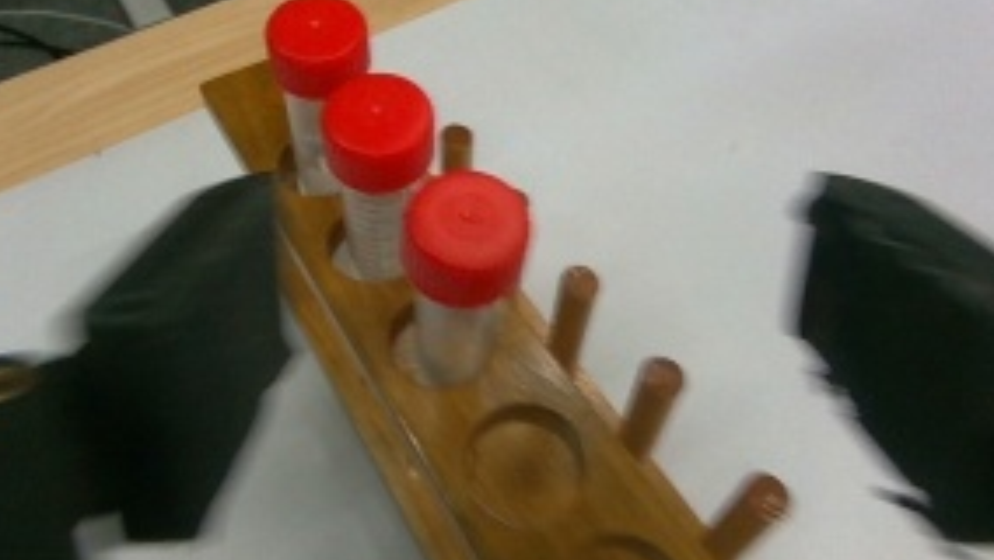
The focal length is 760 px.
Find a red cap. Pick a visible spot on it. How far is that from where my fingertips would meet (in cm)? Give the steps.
Where the fingertips would meet: pixel (537, 248), depth ≈ 11.4 cm
Red cap: pixel (463, 239), depth ≈ 11.9 cm
Forward = object depth - fingertip depth = 11.9 - 11.4 = 0.5 cm
Right of the fingertips ≈ -1.1 cm
Down from the fingertips ≈ -0.1 cm
Distance = sqrt(forward^2 + right^2 + down^2) = sqrt(0.5^2 + (-1.1)^2 + (-0.1)^2) = 1.2 cm
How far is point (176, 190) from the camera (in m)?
0.299
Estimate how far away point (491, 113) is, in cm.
32.6
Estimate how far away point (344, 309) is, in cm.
16.6
